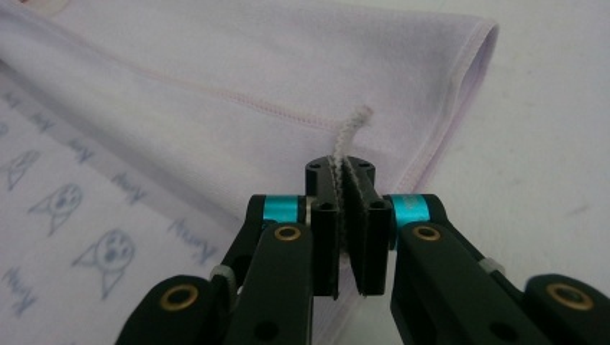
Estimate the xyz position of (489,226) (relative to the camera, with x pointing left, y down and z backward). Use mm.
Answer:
(-73, 21, -123)

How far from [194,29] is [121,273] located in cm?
18.2

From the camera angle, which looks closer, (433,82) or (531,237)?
(531,237)

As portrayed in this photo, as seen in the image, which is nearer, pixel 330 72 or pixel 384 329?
pixel 384 329

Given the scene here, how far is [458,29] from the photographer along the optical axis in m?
0.141

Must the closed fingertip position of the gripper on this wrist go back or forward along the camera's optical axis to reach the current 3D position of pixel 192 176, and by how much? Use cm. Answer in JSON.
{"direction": "forward", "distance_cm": 3.8}

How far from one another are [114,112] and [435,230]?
0.643 feet

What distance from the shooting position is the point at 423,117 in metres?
0.148

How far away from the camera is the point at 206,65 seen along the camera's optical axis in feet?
0.688

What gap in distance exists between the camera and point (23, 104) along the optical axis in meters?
0.232

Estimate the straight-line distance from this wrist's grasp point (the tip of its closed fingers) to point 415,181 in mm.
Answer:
39

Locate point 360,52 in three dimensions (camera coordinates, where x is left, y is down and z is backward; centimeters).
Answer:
(-3.2, -6.8, -17.7)

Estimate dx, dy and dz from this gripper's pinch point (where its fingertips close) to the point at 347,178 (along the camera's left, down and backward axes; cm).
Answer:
(-0.4, -0.4, 1.7)

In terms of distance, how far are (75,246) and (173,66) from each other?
128mm

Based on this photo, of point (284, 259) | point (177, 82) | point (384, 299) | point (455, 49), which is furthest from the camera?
point (177, 82)

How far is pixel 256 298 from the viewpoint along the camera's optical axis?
0.051m

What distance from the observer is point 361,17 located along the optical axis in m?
0.178

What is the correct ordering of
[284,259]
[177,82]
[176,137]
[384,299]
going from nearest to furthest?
[284,259]
[384,299]
[176,137]
[177,82]

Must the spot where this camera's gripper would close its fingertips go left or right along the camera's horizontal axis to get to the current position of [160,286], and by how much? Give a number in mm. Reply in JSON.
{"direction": "left", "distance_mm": 35}

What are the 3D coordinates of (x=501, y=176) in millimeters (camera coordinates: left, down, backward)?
(-85, 2, -134)

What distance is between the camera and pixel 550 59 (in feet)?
0.540

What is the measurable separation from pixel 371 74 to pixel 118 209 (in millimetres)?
152

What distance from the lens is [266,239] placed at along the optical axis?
0.068 m

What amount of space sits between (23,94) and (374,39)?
0.264 metres

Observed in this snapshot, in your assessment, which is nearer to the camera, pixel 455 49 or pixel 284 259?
pixel 284 259

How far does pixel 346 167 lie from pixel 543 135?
104mm

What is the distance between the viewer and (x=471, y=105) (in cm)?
15.7
